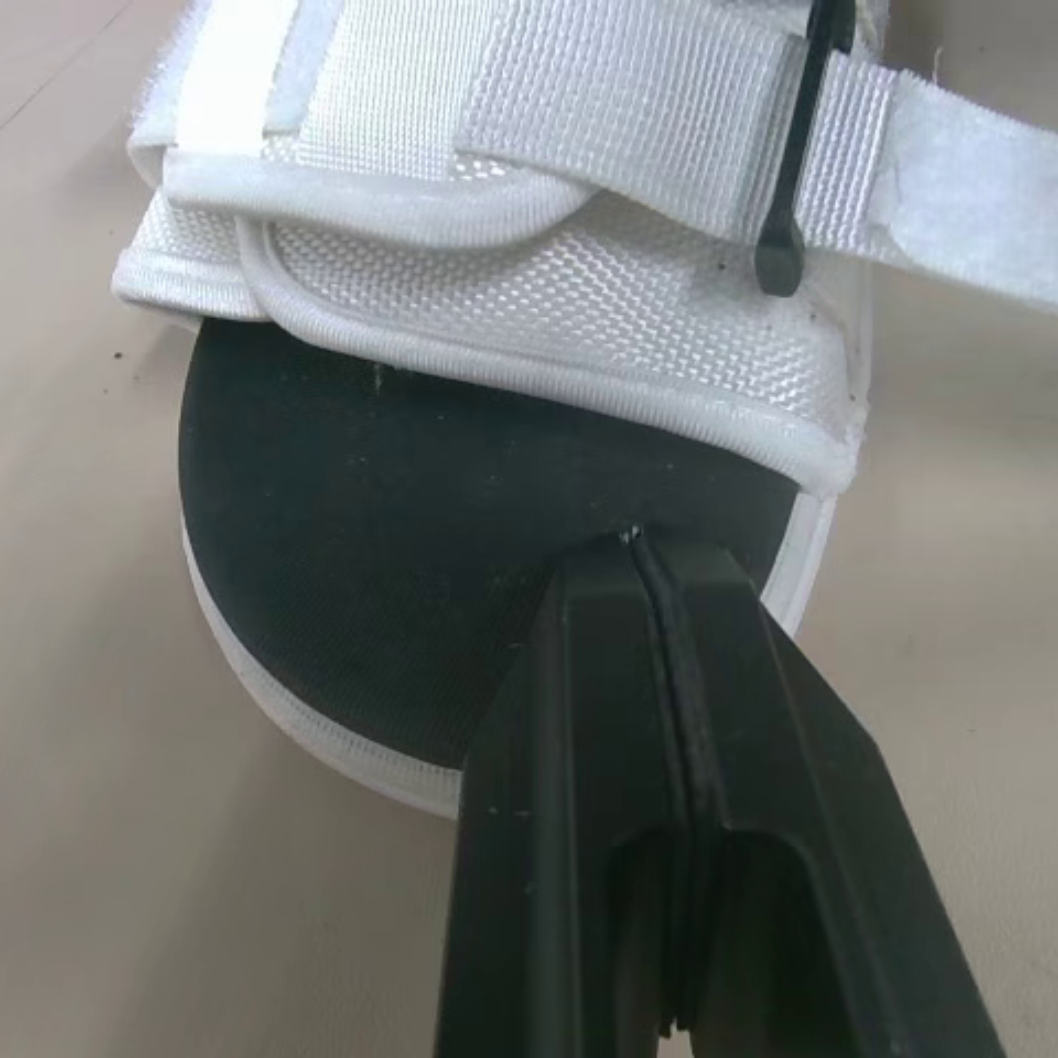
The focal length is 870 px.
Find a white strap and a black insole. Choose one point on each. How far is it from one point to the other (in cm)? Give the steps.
White strap: at (655, 100), depth ≈ 8.7 cm
Black insole: at (382, 516), depth ≈ 9.7 cm
Offset across the image ≈ 5.1 cm
Depth offset = 9.7 − 8.7 = 1.0 cm
Total distance = √(offset across the image² + depth offset²) = √(5.1² + 1.0²) = 5.2 cm
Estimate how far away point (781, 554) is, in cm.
10.2
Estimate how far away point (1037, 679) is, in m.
0.10
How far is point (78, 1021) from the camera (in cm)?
9.7
